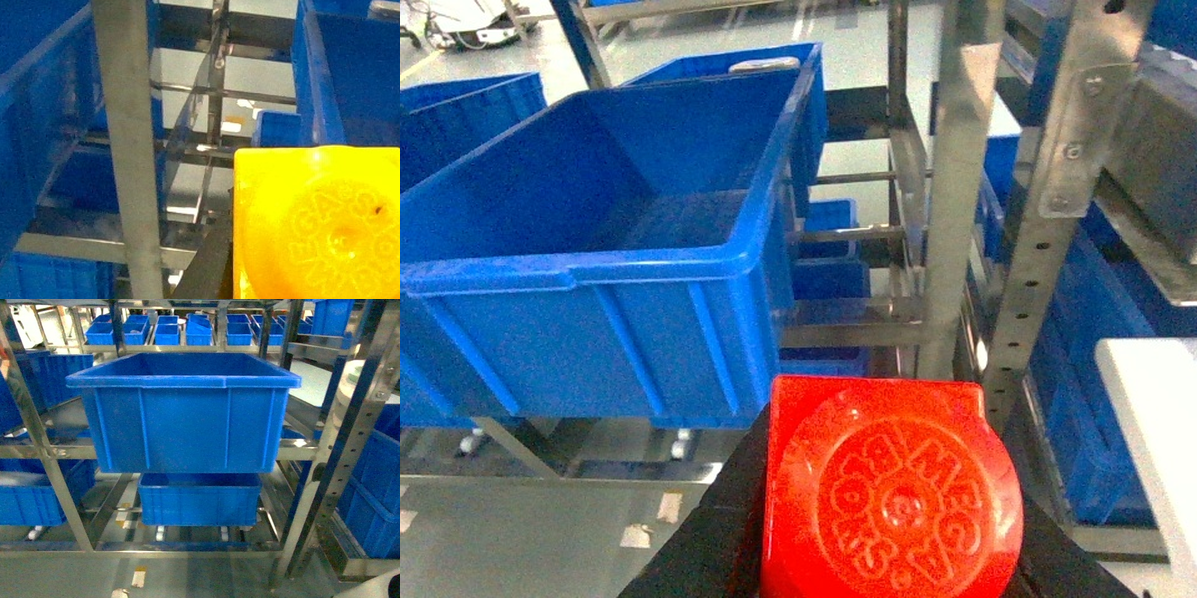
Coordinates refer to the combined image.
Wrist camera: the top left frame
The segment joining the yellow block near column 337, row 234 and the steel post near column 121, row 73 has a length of 308 mm.
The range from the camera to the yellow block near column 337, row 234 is 65 mm.
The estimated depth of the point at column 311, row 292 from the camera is 64 mm.
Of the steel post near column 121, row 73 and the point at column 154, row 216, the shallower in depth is the steel post near column 121, row 73.
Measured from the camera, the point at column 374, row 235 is 63 mm away.
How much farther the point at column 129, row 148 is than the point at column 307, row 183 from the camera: 337 mm.
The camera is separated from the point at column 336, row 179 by 66 mm.
